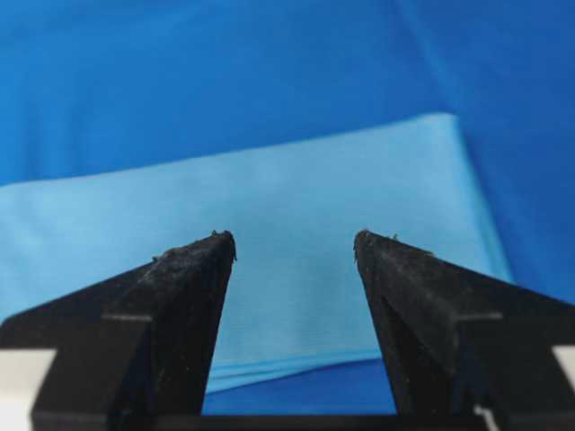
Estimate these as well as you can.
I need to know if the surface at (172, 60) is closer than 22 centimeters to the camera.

No

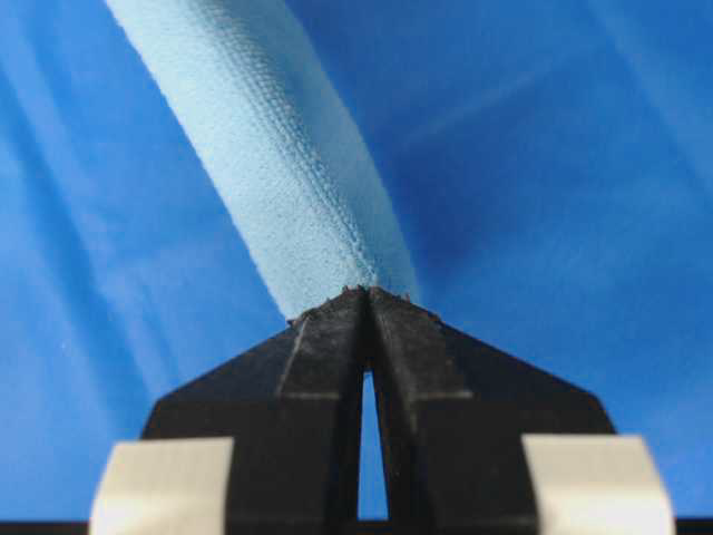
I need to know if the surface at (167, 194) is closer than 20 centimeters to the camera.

No

